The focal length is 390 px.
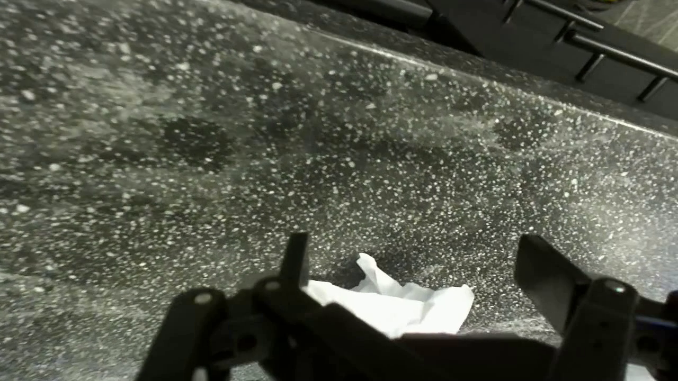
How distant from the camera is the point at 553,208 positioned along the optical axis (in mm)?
273

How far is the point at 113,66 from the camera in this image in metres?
0.17

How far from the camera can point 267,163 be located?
0.21 metres

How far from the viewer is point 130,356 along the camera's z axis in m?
0.33

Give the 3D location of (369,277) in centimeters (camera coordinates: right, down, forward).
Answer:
(2.1, 6.1, 28.1)

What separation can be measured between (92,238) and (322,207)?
13.8 centimetres

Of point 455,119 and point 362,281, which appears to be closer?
point 455,119

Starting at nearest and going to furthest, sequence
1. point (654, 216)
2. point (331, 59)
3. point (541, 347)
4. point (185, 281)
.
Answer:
point (541, 347) < point (331, 59) < point (185, 281) < point (654, 216)

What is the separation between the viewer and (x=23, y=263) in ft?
0.78

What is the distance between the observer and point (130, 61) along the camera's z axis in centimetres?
16.5

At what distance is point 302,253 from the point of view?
0.14 metres

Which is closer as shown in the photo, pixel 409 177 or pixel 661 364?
pixel 661 364

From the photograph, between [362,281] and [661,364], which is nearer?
[661,364]

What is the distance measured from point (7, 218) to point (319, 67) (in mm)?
190

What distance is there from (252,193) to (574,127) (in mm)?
190

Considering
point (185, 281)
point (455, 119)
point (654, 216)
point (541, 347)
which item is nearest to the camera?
point (541, 347)

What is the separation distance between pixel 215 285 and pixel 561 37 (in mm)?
468

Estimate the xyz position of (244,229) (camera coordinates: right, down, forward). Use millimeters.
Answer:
(-61, 23, 245)

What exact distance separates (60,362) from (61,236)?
0.540 ft

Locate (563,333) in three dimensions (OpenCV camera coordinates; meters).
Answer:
(0.073, 0.046, 0.127)

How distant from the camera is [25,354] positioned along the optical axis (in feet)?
1.01

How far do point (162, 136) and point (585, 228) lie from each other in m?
0.30

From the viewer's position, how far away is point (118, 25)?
6.12 inches
